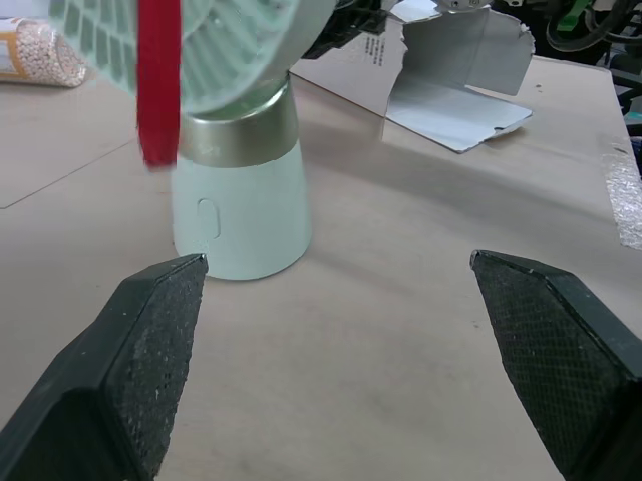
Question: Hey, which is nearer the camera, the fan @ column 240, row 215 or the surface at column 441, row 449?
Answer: the surface at column 441, row 449

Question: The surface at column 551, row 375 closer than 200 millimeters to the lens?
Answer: yes

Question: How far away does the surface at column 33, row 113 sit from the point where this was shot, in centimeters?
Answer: 33.6 centimeters

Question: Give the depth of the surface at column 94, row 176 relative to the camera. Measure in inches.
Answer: 10.8 inches

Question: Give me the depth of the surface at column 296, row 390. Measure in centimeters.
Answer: 16.7 centimeters

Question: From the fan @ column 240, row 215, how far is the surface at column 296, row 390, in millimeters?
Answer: 85 millimeters

